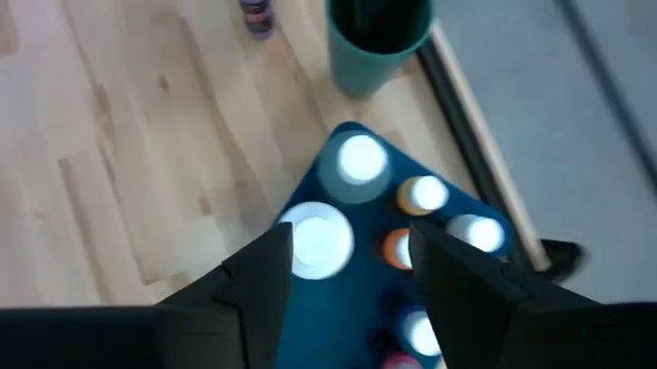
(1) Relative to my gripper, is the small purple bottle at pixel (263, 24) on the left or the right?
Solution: left
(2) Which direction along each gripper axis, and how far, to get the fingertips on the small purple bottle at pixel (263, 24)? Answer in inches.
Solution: 3.1 inches to the left, 3.5 inches up and 11.4 inches forward
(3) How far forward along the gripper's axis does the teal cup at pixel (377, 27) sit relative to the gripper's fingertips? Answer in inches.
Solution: 9.6 inches
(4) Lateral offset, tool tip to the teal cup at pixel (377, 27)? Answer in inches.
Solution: 1.4 inches to the right
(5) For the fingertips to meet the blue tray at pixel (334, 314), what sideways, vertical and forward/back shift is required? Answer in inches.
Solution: 0.1 inches to the left, 7.5 inches down and 7.0 inches forward
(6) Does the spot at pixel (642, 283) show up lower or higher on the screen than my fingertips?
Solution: lower
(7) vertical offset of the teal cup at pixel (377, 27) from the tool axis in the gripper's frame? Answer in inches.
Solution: 3.3 inches up
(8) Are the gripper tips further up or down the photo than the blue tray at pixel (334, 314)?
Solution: up
